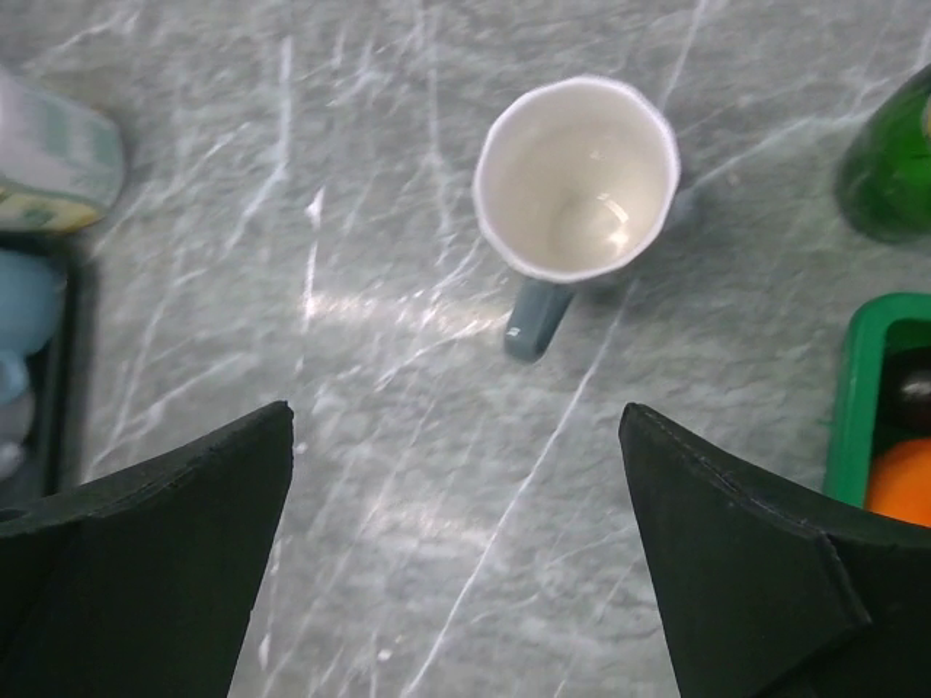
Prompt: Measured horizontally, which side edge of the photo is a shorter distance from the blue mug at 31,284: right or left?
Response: left

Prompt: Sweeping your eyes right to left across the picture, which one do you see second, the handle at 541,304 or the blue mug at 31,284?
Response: the blue mug

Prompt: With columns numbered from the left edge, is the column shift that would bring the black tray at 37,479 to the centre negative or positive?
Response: positive

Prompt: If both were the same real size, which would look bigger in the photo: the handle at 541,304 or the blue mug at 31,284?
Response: the handle

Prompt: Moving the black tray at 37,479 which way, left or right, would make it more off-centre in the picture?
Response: left

